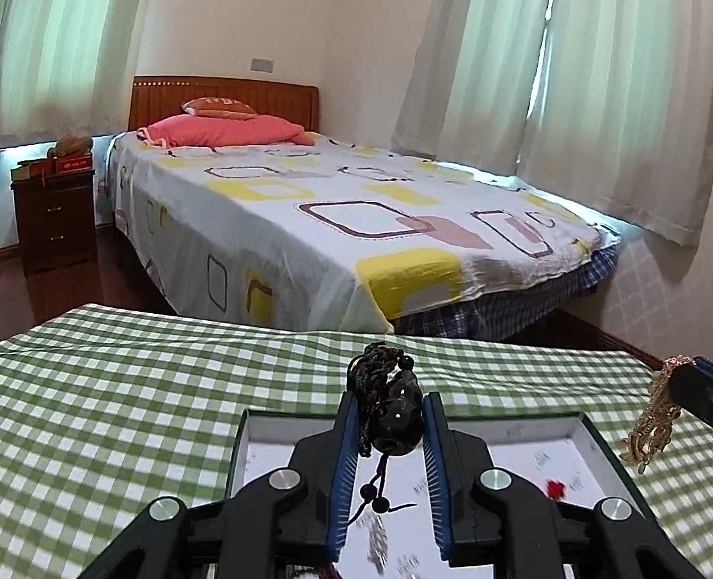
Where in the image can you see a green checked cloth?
[41, 458]

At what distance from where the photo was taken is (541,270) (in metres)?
0.925

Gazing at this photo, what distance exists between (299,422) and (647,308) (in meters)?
1.707

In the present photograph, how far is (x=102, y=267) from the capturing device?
5.481ft

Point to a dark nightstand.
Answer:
(57,222)

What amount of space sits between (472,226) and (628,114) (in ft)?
3.410

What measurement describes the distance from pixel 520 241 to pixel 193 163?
1.063 m

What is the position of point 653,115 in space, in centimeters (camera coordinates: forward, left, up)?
(114.8, -118.0, 73.5)

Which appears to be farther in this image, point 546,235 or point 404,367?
point 546,235

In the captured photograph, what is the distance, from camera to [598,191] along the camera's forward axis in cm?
137.8

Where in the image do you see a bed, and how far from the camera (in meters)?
(329, 228), 0.665 meters

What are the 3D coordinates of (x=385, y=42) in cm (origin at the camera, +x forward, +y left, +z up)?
(219.5, -15.0, 160.9)

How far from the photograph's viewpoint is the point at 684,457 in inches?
12.47

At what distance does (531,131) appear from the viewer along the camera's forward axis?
162.3 cm

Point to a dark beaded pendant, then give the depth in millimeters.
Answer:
[392,426], 111 millimeters

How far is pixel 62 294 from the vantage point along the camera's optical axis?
1.399m

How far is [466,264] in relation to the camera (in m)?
0.657

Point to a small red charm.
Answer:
[556, 488]

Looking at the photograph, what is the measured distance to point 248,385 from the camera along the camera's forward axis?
0.383 metres

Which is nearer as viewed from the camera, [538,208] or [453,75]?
[538,208]

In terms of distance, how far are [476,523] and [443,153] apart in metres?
2.043

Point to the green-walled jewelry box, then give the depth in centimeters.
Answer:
(602, 450), 30.0 centimeters

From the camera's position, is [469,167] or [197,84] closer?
[469,167]
